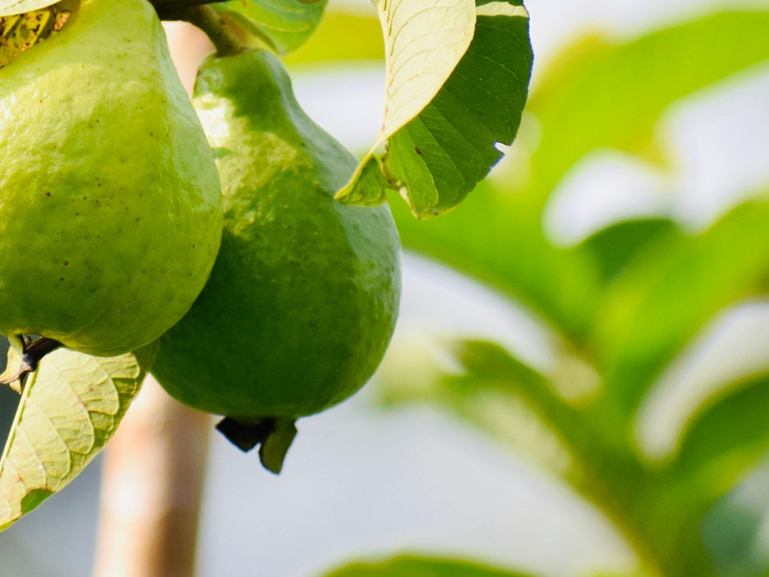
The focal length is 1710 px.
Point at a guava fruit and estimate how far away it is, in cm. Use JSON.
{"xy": [281, 264], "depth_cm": 40.0}
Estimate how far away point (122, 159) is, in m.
0.36
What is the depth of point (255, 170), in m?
0.42
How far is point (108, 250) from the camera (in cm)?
35.6
